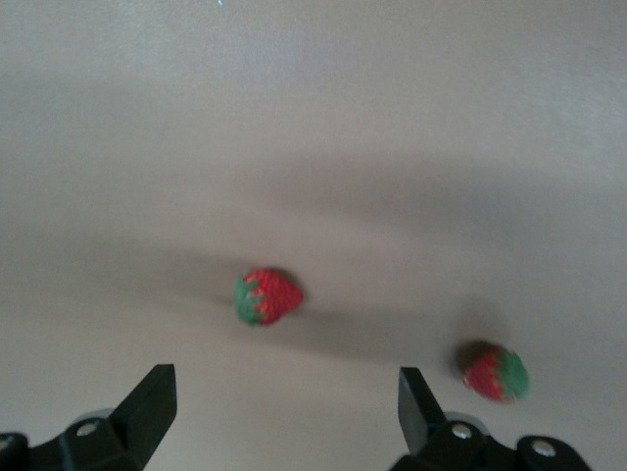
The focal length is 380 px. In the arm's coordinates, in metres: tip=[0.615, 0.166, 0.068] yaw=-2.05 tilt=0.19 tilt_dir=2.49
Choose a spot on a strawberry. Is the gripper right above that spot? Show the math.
Strawberry: at (266, 296)
Where the gripper would land: (299, 308)
Error right in the picture: about -0.017 m
Error up in the picture: about 0.015 m
Picture right, in the arm's axes = (cos(yaw), sin(yaw)) = (cos(-2.05), sin(-2.05)) = (-0.461, -0.887)
Picture up, in the arm's axes = (-sin(yaw), cos(yaw)) = (0.887, -0.461)
Move = error right * picture right + error up * picture up = -0.017 * (-0.461, -0.887) + 0.015 * (0.887, -0.461) = (0.021, 0.008) m
Goal = tip + move = (0.615, 0.166) + (0.021, 0.008) = (0.636, 0.174) m
Distance to move = sqrt(0.021^2 + 0.008^2) = 0.022 m
Lined up (within 0.02 m)? 0.022 >= 0.02, so no
